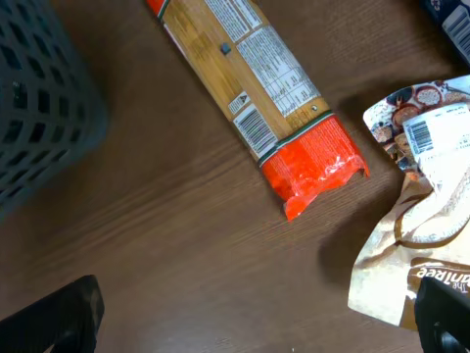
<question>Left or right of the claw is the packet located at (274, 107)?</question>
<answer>right</answer>
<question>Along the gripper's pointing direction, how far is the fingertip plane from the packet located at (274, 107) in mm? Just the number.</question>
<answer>212</answer>
